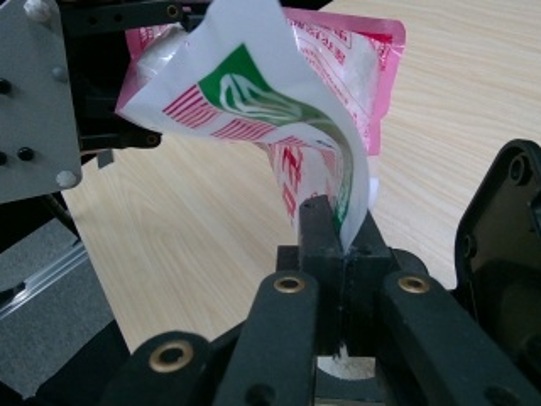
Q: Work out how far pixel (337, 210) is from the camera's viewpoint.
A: About 10.0 cm
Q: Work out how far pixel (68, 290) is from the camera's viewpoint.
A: About 121.6 cm
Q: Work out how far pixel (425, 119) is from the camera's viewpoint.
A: About 35.4 cm
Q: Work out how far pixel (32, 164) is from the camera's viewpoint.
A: About 12.1 cm
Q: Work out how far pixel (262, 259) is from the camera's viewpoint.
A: About 31.2 cm
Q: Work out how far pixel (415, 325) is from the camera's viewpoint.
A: About 5.9 cm
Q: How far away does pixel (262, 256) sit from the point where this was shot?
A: About 31.5 cm
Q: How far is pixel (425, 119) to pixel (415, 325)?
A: About 33.9 cm
